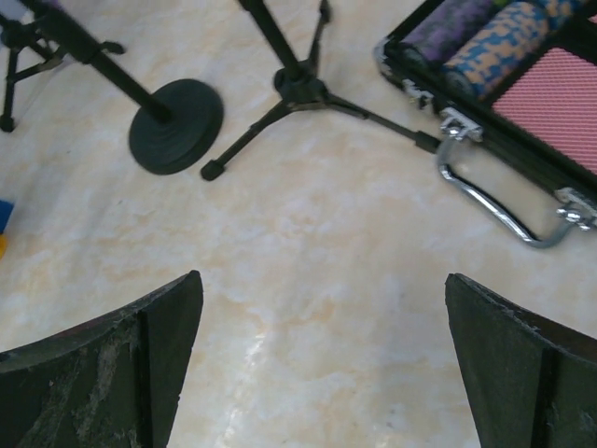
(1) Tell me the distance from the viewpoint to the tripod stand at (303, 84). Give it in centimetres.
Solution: Roughly 32.7 centimetres from the viewpoint.
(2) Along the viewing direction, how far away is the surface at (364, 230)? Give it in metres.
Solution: 0.306 metres from the camera.
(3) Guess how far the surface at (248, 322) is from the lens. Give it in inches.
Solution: I'd estimate 12.5 inches.
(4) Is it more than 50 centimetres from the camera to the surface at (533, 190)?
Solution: No.
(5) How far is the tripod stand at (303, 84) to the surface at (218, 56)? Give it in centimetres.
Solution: It comes to 17.4 centimetres.
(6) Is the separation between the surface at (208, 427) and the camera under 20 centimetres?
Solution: No.
